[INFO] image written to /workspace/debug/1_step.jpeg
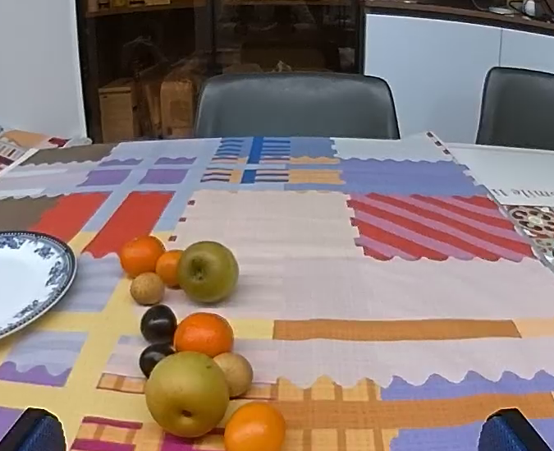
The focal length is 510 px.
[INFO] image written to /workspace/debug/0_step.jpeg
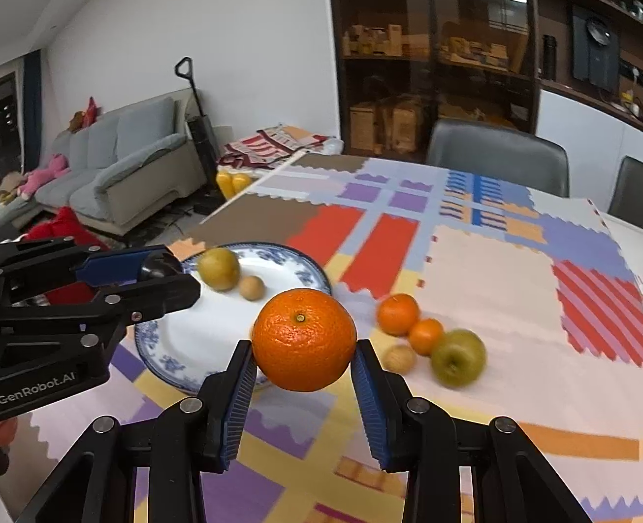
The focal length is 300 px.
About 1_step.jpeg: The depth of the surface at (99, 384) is 31.2 cm.
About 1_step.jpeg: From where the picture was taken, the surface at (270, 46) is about 149.9 cm away.
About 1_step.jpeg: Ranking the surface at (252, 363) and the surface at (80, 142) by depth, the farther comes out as the surface at (80, 142).
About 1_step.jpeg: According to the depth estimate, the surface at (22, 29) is 163.9 cm from the camera.
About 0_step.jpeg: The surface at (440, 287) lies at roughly 32.8 cm from the camera.
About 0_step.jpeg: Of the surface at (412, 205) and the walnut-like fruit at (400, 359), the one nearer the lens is the walnut-like fruit at (400, 359).
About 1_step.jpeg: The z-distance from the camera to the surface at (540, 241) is 51.1 cm.
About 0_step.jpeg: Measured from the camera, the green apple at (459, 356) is 21.1 cm away.
